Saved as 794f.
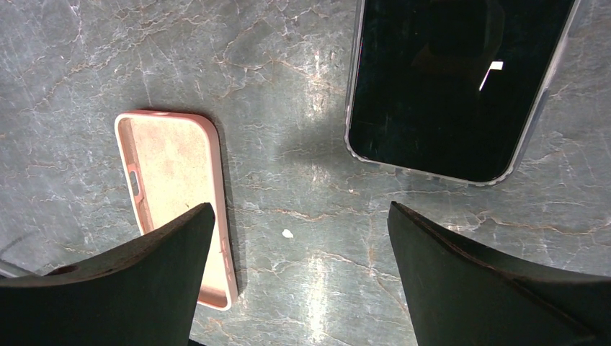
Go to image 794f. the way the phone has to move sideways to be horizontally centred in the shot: left.
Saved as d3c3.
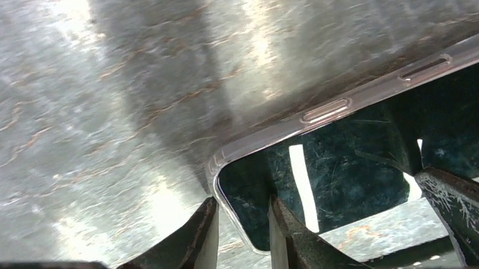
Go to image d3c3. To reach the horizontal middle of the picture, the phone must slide left.
